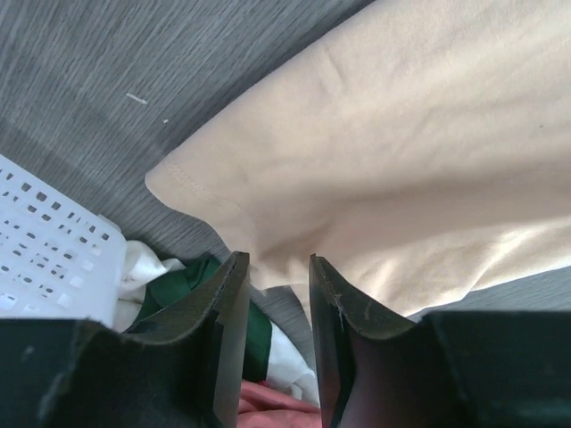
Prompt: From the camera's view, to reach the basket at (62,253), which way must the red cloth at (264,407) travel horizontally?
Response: left

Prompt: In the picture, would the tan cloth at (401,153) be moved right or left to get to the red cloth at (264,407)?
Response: left

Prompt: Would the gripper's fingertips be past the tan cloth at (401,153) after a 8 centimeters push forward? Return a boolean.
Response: True

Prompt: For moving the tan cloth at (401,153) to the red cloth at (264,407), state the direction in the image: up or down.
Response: down

